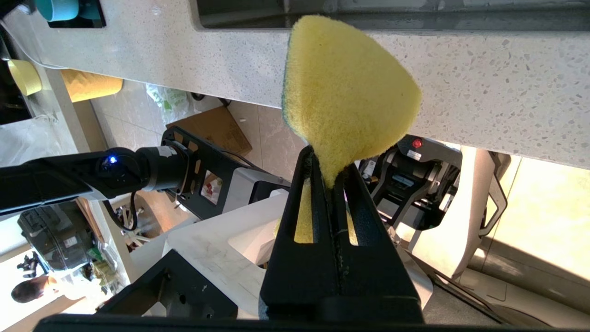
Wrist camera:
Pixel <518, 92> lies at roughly 245 mm from the camera.
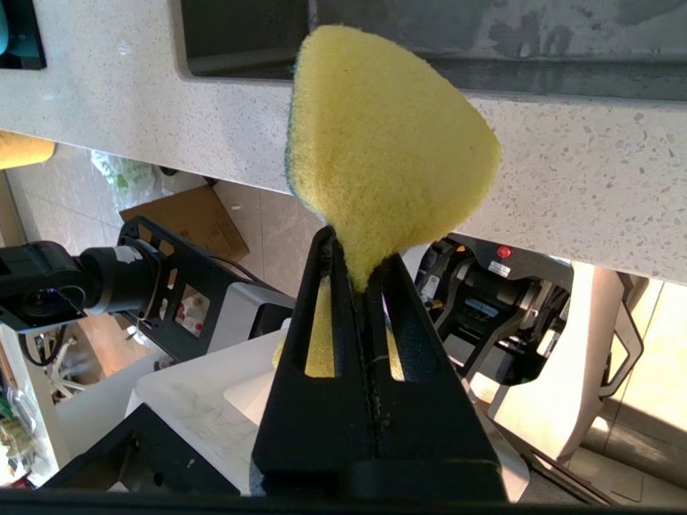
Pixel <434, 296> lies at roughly 1146 mm from the camera.
